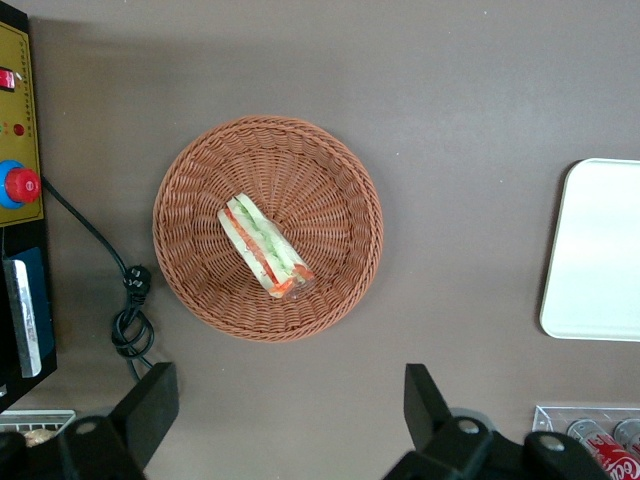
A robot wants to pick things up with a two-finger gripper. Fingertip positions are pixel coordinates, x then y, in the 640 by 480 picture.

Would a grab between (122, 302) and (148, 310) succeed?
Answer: Yes

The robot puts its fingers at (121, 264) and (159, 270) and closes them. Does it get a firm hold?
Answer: No

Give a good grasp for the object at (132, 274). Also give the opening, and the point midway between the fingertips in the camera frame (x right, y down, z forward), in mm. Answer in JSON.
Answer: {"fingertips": [[111, 308], [152, 311]], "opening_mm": 59, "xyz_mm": [-279, 95, 565]}

